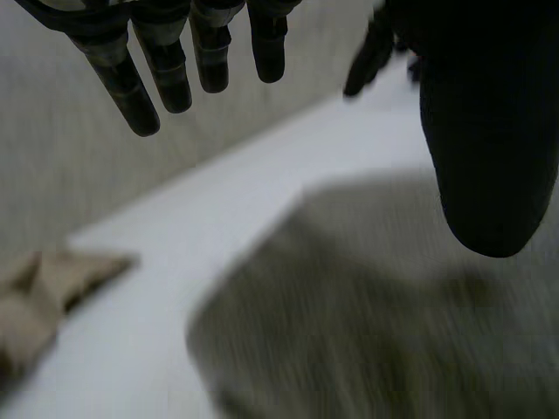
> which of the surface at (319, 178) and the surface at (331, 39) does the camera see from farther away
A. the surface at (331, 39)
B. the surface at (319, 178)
A. the surface at (331, 39)
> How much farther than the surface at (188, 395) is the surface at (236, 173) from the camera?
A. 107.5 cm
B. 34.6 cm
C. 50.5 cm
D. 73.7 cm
B. 34.6 cm
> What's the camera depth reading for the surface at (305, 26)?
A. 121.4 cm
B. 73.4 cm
B. 73.4 cm
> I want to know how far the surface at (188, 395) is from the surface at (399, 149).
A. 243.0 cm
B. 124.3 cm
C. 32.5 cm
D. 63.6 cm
C. 32.5 cm
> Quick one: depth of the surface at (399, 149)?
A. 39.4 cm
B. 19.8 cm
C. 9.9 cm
A. 39.4 cm
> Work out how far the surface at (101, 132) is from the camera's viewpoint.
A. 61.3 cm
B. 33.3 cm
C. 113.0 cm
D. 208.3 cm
A. 61.3 cm
